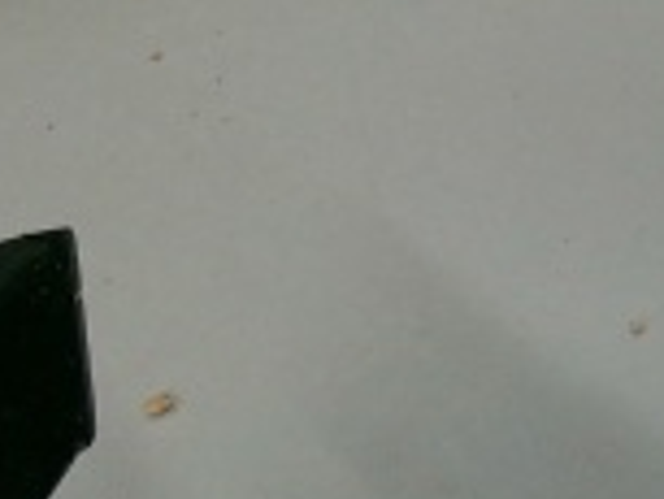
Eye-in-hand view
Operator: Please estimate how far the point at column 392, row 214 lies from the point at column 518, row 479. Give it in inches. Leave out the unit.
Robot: 1.8
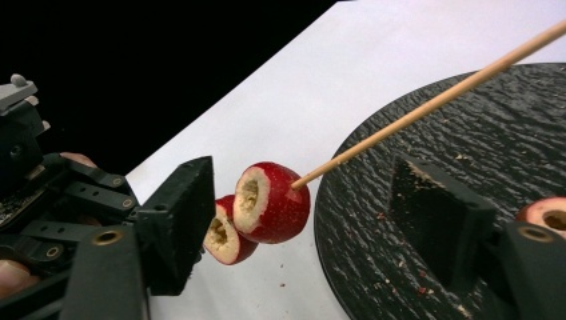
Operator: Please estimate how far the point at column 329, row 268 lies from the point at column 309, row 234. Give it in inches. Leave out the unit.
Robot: 2.0
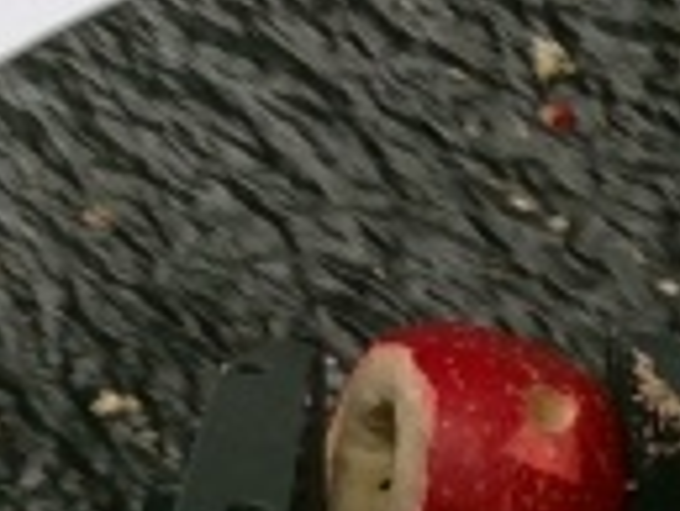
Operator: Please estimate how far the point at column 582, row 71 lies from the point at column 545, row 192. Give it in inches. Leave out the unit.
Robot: 0.7
